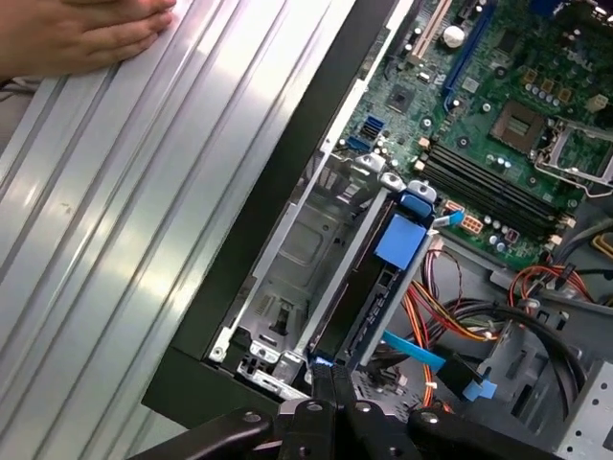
Operator: So how far away from us is the surface at (308, 189) in this picture in inches? Leave out the unit.
Robot: 8.1
Operator: what depth is the surface at (312, 179) at
Measure in inches. Leave out the unit.
Robot: 8.1
Operator: does the surface at (343, 45) sit further than 10in away from the lens
Answer yes or no.
Robot: No
Operator: What depth would a depth sensor at the camera report for the surface at (391, 58) in inches? Leave out the unit.
Robot: 13.6
